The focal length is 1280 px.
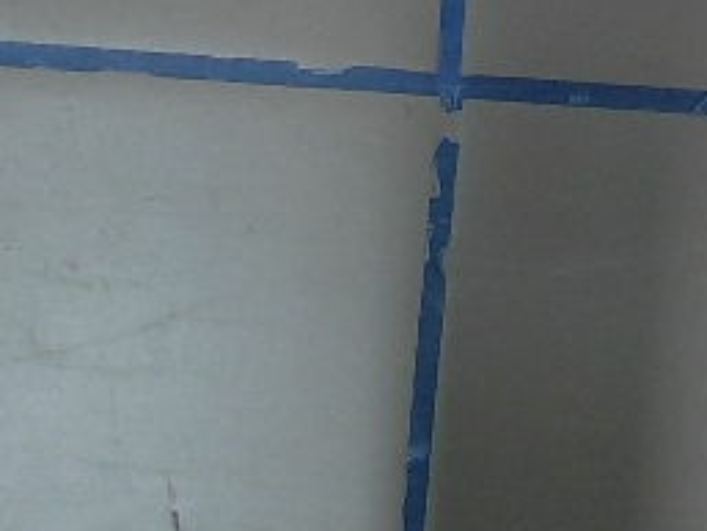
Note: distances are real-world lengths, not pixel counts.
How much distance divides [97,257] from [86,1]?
106 millimetres

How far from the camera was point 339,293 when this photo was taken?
538mm

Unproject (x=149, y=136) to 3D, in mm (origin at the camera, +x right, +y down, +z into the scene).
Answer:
(-85, -54, 527)

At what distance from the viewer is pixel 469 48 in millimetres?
527

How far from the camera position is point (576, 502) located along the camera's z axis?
0.554 metres

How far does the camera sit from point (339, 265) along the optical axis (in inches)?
21.13

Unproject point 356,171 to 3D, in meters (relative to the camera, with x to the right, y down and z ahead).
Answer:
(0.001, -0.039, 0.532)

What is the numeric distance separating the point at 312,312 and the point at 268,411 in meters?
0.047

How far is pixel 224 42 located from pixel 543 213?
0.150 metres

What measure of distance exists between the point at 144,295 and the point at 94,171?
0.056m

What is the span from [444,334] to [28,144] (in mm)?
191

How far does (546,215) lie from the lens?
21.14 inches

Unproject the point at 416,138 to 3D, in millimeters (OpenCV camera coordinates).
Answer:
(26, -52, 531)

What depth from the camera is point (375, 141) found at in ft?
1.741

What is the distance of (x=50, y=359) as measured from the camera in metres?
0.538

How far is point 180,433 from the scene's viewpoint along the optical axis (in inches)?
21.41

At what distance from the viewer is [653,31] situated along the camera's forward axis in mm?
529

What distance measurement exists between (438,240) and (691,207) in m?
0.106
